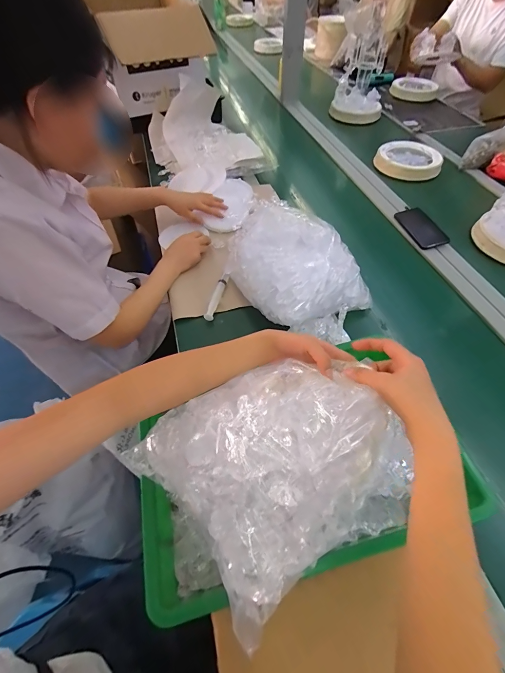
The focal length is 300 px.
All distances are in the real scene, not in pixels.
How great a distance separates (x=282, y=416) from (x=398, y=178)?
3.383 feet

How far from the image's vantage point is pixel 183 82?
96.8 cm

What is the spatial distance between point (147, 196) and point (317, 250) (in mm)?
517

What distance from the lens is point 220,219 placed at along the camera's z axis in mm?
839

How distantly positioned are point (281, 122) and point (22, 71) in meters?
1.347

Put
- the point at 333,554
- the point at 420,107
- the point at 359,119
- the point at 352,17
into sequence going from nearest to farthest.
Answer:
the point at 333,554, the point at 359,119, the point at 420,107, the point at 352,17

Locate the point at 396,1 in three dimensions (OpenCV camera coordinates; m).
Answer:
(0.799, -1.864, 1.693)

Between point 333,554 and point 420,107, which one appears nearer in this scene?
point 333,554

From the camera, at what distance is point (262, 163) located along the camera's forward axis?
38.63 inches

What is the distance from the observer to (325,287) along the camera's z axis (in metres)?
0.559

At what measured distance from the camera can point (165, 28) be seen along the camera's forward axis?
38.05 inches

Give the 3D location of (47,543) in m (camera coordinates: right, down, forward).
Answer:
(-0.595, 0.601, 0.884)

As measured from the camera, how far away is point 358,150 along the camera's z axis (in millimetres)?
1434

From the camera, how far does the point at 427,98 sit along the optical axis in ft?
4.551

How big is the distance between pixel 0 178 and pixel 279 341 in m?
0.434

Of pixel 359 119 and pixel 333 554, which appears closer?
pixel 333 554

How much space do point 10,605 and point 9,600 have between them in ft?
0.044

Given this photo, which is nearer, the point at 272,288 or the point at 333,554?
the point at 333,554

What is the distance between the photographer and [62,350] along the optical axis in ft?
2.049

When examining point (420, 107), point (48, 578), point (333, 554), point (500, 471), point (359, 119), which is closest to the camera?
point (333, 554)

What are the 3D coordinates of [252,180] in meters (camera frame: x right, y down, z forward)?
(0.001, -0.491, 0.960)

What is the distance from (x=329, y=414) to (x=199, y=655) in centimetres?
44.5

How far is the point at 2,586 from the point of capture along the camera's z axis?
0.801m
